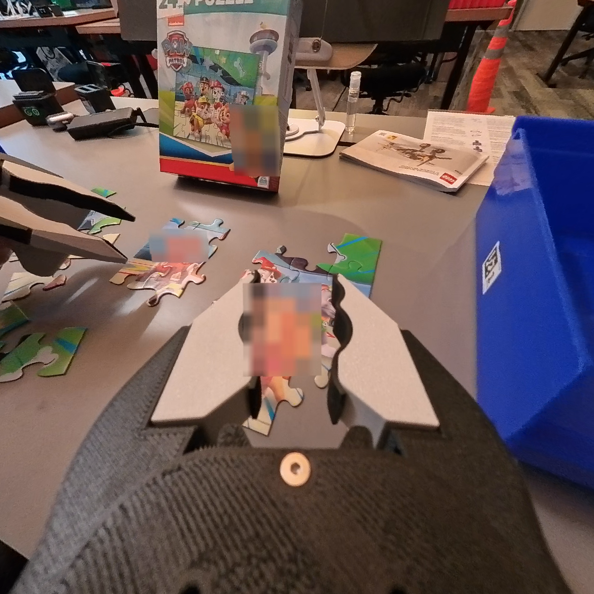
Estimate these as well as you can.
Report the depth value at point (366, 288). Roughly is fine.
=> 25cm
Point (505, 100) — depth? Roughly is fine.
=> 258cm
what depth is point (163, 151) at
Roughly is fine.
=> 36cm
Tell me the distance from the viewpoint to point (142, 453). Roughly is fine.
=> 6cm
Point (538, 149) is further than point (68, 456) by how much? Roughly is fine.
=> 8cm
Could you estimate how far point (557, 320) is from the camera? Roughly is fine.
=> 11cm
